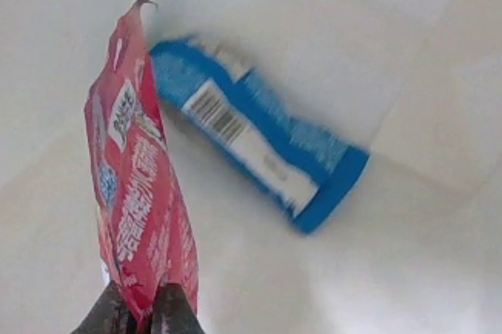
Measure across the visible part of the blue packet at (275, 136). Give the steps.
Real size ≈ 12.1 cm
Endpoints: (175, 40), (341, 199)
Apparent size = √((341 - 175)² + (199 - 40)²) = 230 px
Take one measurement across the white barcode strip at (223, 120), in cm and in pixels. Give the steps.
Real size ≈ 3.1 cm
Endpoints: (197, 94), (238, 135)
Apparent size = √((238 - 197)² + (135 - 94)²) = 58 px
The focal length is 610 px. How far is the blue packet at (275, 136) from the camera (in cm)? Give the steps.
Depth = focal length · real size / apparent size = 610 · 12.1 / 230 = 32.1 cm
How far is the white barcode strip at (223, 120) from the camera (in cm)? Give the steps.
Depth = focal length · real size / apparent size = 610 · 3.1 / 58 = 32.6 cm
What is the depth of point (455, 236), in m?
0.324
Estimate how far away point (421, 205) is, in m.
0.327
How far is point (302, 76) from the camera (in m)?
0.321
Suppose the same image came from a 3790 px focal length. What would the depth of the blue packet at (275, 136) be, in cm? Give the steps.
Depth = focal length · real size / apparent size = 3790 · 12.1 / 230 = 199.4 cm
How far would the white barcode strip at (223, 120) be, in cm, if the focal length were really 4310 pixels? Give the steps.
Depth = focal length · real size / apparent size = 4310 · 3.1 / 58 = 230.4 cm
